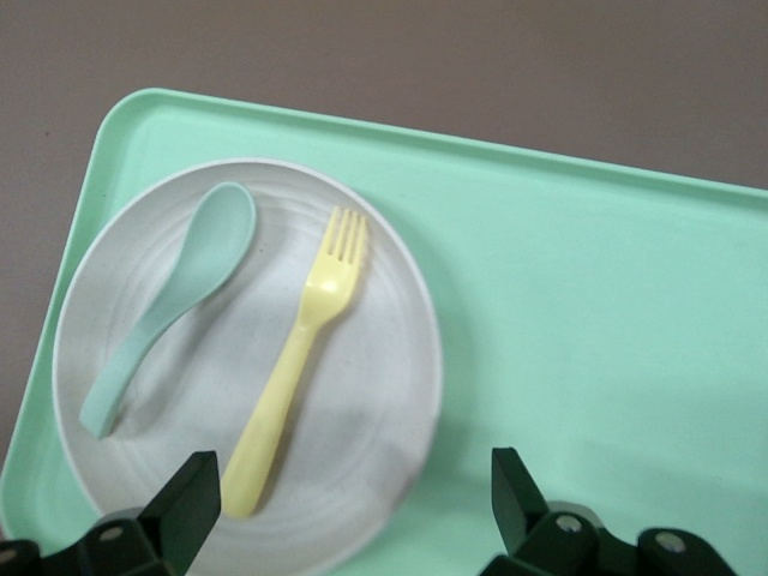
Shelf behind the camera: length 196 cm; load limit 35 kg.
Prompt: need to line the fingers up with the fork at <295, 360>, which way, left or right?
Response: left

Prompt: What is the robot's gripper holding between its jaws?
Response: Nothing, the jaws are open

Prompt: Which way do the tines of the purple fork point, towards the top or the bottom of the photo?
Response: Towards the top, but the fork is yellow

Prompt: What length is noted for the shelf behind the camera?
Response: The shelf's noted length is 196 cm.

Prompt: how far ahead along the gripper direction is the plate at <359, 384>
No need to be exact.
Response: 6 centimetres

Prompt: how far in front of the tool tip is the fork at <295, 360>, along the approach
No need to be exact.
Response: 6 centimetres

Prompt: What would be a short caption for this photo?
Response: Spoon and fork on a plate

